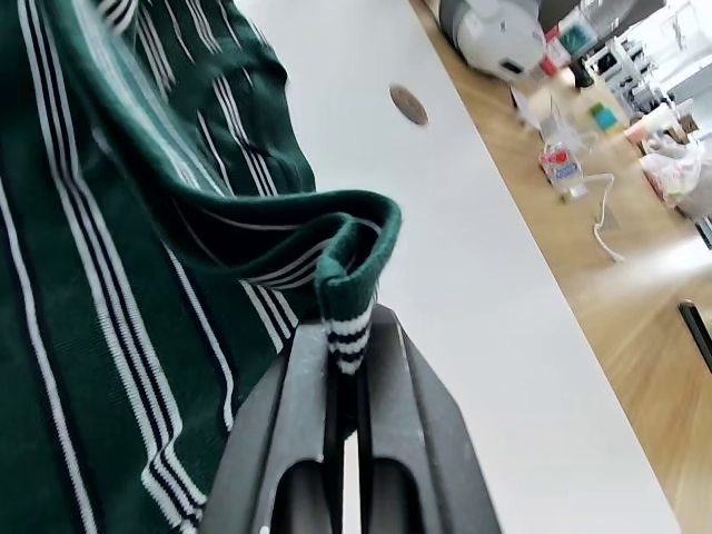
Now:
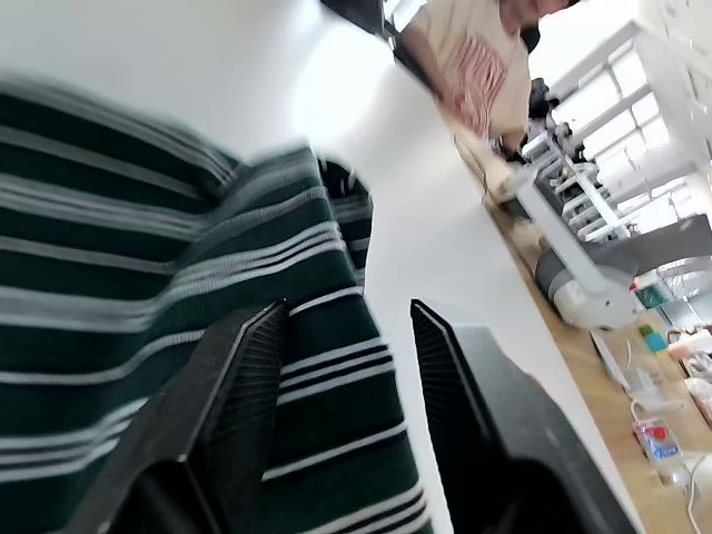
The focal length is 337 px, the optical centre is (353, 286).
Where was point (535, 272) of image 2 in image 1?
[439, 16]
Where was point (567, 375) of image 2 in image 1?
[458, 103]
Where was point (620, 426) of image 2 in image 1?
[519, 153]
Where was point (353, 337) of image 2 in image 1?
moved
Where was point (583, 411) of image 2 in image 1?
[469, 129]
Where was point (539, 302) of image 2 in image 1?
[437, 44]
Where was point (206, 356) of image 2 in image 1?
on the gripper
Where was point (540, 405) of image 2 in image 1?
on the gripper
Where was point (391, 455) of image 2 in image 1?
moved
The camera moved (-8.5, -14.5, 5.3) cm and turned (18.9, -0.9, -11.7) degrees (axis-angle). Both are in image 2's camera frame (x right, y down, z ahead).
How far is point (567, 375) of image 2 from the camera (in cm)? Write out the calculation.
Same point in image 1: (458, 103)
Lens distortion: small
Without the rotation = (458, 103) rotated by (-18.9, 0.9, 11.7) degrees = (474, 250)
Shift in y = 250 - 375 = -125 px
Pixels from centre = 250 - 286 = -36 px
Depth = (focal length × move down - pixels from centre × move ahead) / shift = (337 × (-14.5) - (-36) × 5.3) / (-125) = (-4886.5 - (-190.8)) / (-125) = -4695.7 / (-125) = 37.6 cm
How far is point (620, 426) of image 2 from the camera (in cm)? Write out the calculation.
Same point in image 1: (519, 153)
Lens distortion: small
Without the rotation = (519, 153) rotated by (-18.9, 0.9, 11.7) degrees = (528, 304)
Shift in y = 304 - 426 = -122 px
Pixels from centre = 304 - 286 = 18 px
Depth = (focal length × move down - pixels from centre × move ahead) / shift = (337 × (-14.5) - 18 × 5.3) / (-122) = (-4886.5 - 95.4) / (-122) = -4981.9 / (-122) = 40.8 cm
